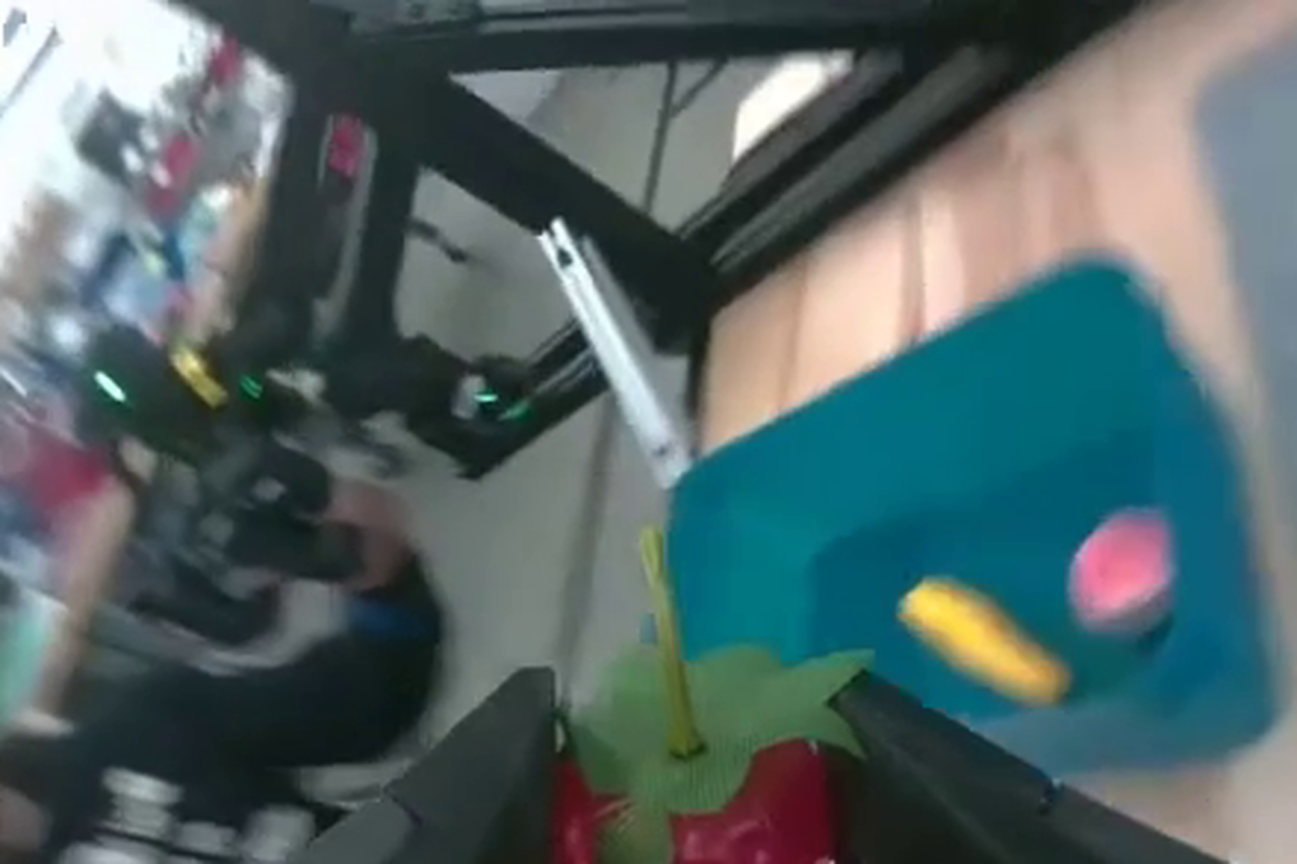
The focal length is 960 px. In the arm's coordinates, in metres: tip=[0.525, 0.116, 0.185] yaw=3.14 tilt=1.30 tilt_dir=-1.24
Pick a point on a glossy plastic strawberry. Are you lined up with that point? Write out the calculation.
Glossy plastic strawberry: at (688, 841)
Spot straight below the gripper: (686, 698)
Gap right in the image ≈ 0.003 m
Gap up in the image ≈ -0.021 m
Image right, in the arm's axes = (cos(yaw), sin(yaw)) = (cos(3.14), sin(3.14)) = (-1.000, 0.002)
Image up, in the arm's axes = (-sin(yaw), cos(yaw)) = (-0.002, -1.000)
Move = gap right · image right + gap up · image up = 0.003 · (-1.000, 0.002) + (-0.021) · (-0.002, -1.000) = (-0.003, 0.021) m
Target = tip + move = (0.525, 0.116) + (-0.003, 0.021) = (0.522, 0.137) m
Length of the move = √((-0.003)² + 0.021²) = 0.021 m
Lined up (within 0.02 m)? 0.021 ≥ 0.02, so no
